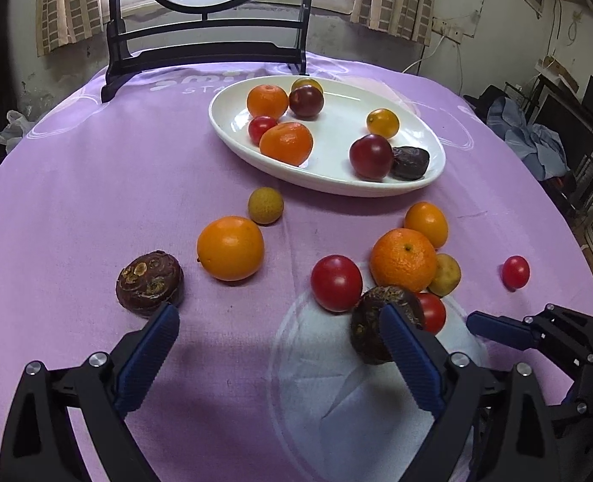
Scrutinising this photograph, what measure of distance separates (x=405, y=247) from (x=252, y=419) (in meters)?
0.128

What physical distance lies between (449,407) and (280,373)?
9.3 centimetres

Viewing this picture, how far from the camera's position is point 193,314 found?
0.452 feet

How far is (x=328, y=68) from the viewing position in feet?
1.452

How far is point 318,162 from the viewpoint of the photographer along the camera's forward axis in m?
0.231

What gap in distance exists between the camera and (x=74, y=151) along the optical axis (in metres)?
0.204

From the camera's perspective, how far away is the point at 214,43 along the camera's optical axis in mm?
343

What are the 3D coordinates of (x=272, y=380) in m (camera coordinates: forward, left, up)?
(0.122, 0.012, -0.073)

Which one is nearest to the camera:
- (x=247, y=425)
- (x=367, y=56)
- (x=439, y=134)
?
(x=247, y=425)

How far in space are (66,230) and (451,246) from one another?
325mm

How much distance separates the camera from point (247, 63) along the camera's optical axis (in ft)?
1.333

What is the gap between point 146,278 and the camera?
4.86 inches

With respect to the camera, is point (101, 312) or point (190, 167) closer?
point (101, 312)

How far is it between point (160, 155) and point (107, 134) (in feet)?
0.337

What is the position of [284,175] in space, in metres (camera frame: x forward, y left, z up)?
(0.181, 0.008, 0.047)

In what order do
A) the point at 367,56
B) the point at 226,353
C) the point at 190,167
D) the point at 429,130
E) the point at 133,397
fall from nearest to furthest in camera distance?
the point at 133,397
the point at 226,353
the point at 190,167
the point at 429,130
the point at 367,56

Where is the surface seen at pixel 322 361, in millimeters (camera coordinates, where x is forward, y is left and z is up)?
(132, -15, -66)

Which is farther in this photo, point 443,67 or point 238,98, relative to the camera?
point 443,67

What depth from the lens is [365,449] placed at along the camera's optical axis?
10.1 cm

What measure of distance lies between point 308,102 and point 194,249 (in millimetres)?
206

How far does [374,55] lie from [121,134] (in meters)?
1.086

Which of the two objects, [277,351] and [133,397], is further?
[277,351]

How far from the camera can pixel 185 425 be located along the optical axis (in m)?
0.098
